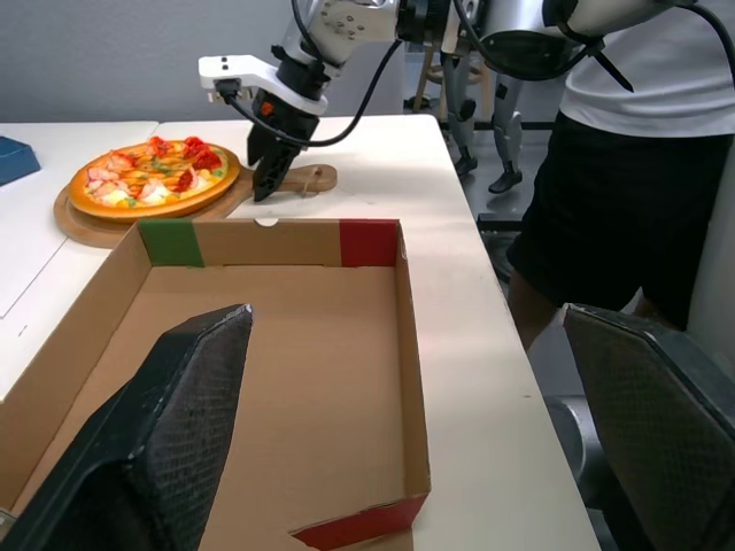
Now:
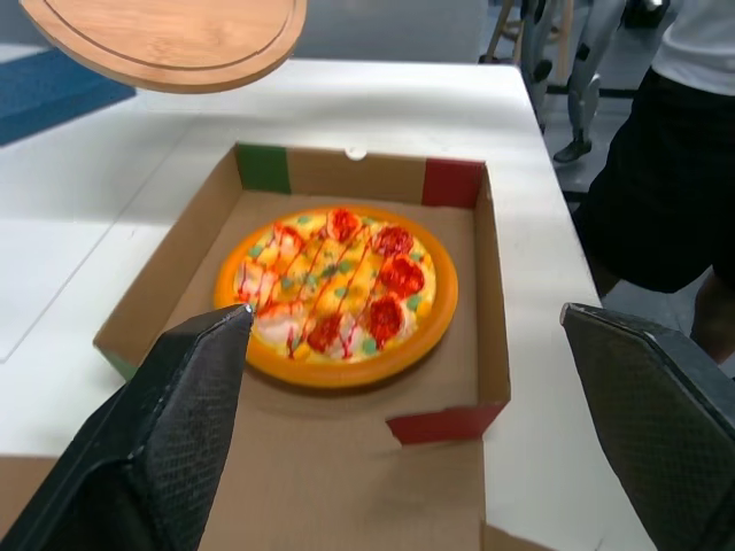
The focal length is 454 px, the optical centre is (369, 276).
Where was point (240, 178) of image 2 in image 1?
[147, 254]
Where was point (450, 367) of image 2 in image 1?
[375, 448]
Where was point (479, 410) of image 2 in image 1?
[402, 503]
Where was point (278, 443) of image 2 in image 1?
out of view
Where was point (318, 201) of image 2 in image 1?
[234, 271]
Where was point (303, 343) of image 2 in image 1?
hidden
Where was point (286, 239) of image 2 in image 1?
hidden
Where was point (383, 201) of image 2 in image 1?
[301, 266]
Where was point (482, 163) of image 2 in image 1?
[397, 221]
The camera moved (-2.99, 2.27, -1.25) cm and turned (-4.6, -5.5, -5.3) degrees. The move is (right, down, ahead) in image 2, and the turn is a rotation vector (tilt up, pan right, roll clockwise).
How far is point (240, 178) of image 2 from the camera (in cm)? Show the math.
Same point in image 1: (147, 254)
Lens distortion: small
With the camera's turn undone = (147, 254) rotated by (4.6, 5.5, 5.3) degrees = (202, 201)
Shift in x = 202 - 240 = -38 px
Pixels from centre = 202 - 369 = -167 px
Depth = (focal length * move right - pixels from centre * move ahead) / shift = (454 * (-2.99) - (-167) * (-1.25)) / (-38) = (-1357.46 - 208.75) / (-38) = -1566.21 / (-38) = 41.2 cm
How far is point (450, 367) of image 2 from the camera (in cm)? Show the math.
Same point in image 1: (375, 448)
Lens distortion: small
With the camera's turn undone = (375, 448) rotated by (4.6, 5.5, 5.3) degrees = (404, 410)
Shift in x = 404 - 450 = -46 px
Pixels from centre = 404 - 369 = 35 px
Depth = (focal length * move right - pixels from centre * move ahead) / shift = (454 * (-2.99) - 35 * (-1.25)) / (-46) = (-1357.46 - (-43.75)) / (-46) = -1313.71 / (-46) = 28.6 cm
